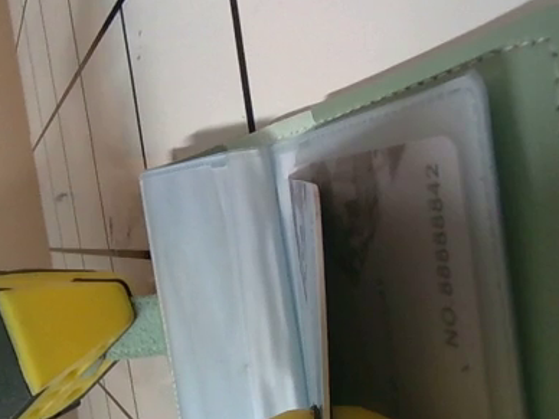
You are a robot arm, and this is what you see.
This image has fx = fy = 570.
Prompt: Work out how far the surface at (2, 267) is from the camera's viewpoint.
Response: Roughly 629 mm.

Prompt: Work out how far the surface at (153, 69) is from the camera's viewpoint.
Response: Roughly 202 mm.

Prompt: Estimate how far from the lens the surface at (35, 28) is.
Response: Roughly 444 mm.

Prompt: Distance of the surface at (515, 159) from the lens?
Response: Roughly 66 mm.

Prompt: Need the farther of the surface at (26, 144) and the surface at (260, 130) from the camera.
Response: The surface at (26, 144).

